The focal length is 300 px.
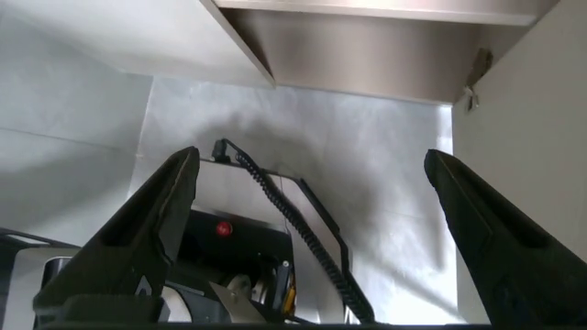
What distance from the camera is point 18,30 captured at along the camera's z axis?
56.0cm

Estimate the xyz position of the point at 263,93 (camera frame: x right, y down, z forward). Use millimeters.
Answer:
(-74, -185, 793)

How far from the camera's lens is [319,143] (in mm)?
749

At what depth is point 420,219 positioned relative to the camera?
67.6 cm

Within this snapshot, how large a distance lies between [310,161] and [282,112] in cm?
15.0

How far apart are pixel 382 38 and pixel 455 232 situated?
22.74 inches

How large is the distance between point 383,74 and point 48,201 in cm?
79.1

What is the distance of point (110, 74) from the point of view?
757 millimetres

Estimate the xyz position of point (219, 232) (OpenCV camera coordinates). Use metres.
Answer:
(-0.132, 0.127, 0.550)

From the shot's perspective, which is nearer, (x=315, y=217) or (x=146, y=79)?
(x=315, y=217)

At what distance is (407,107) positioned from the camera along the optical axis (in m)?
0.703

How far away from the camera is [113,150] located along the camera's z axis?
0.813 metres

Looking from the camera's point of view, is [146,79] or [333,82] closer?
[333,82]

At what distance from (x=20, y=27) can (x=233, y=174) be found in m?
0.487

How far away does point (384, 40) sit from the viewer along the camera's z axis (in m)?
0.598

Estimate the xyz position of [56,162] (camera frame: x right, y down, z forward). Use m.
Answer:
(-0.542, -0.002, 0.685)

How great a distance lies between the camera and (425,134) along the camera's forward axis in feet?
2.259

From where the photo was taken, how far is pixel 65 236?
727 millimetres

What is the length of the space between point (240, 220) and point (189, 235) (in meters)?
0.112

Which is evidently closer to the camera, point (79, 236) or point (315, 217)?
point (315, 217)

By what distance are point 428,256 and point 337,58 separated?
477 mm
